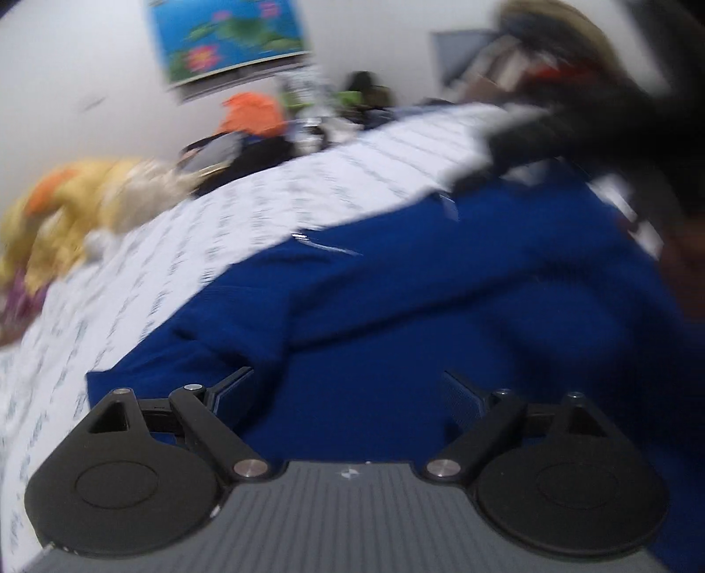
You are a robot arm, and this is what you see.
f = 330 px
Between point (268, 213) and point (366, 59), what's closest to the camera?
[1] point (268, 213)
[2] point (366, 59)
1
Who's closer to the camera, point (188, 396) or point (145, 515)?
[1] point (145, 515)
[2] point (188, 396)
1
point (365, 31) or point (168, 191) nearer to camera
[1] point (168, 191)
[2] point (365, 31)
1
